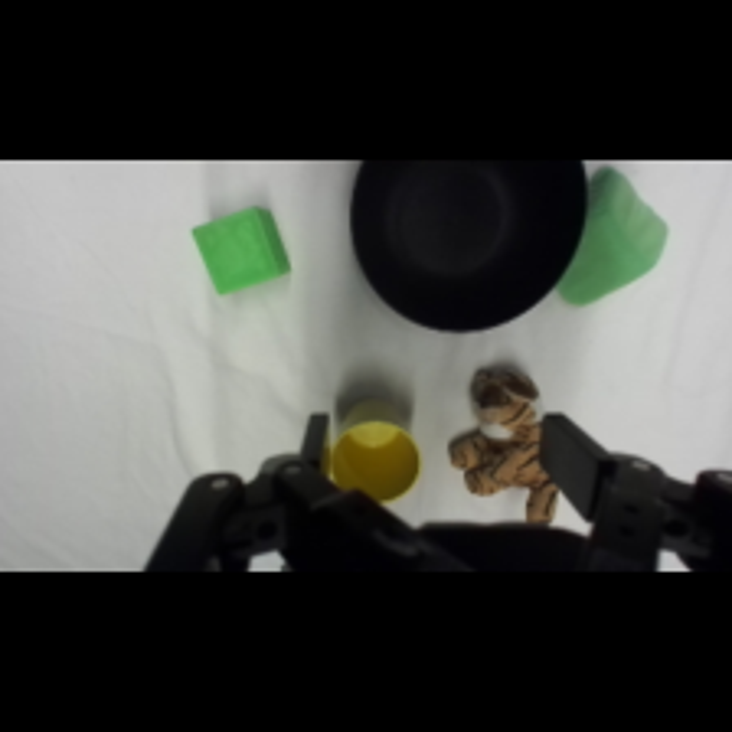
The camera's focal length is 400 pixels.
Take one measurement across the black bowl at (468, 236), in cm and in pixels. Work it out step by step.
Actual span ≈ 16.8 cm
Edges: (354, 246), (576, 246)
Span in pixels = 576 − 354 = 222 px
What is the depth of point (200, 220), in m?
0.359
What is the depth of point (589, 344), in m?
0.387
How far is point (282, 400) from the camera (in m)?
0.409
